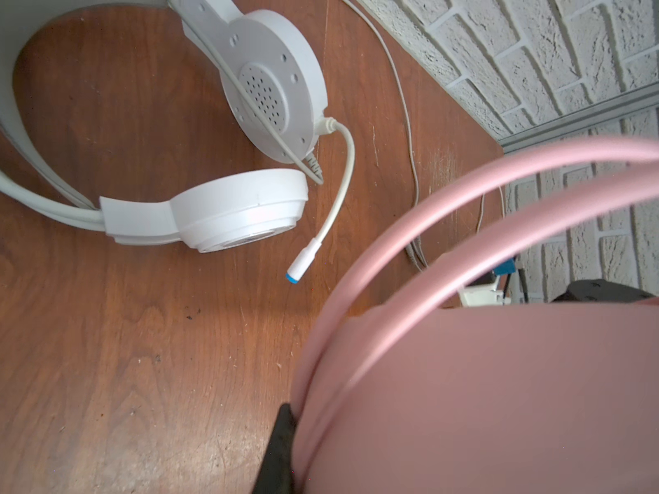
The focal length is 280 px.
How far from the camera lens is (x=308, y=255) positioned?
0.578 feet

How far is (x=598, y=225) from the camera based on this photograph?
25.41 inches

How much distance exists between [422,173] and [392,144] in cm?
8.2

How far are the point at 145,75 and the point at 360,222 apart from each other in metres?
0.257

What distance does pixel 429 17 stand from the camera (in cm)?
47.3

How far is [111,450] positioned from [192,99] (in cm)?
25.5

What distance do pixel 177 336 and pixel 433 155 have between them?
0.477m

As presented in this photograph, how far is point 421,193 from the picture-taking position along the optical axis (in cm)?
46.9

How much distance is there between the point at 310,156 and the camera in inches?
9.12

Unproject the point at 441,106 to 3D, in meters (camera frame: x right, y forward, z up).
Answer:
(0.204, 0.546, 0.243)

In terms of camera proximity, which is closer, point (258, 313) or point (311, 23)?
point (258, 313)

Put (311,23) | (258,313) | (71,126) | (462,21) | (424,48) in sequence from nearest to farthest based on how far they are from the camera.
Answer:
1. (71,126)
2. (258,313)
3. (311,23)
4. (462,21)
5. (424,48)

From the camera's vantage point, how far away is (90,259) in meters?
0.171

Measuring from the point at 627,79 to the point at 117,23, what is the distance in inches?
33.15

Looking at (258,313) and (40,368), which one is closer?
(40,368)

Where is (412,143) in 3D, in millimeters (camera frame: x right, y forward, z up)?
(130, 465, 154)

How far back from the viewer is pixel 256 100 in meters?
0.218

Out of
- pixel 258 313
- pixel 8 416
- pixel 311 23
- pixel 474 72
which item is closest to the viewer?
pixel 8 416

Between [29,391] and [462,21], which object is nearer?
[29,391]

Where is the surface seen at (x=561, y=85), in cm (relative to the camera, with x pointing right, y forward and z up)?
(46.0, 61.8, 30.1)

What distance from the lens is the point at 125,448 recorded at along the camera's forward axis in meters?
0.174

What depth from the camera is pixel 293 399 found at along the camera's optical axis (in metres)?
0.079

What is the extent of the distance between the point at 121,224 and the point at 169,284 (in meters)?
0.072
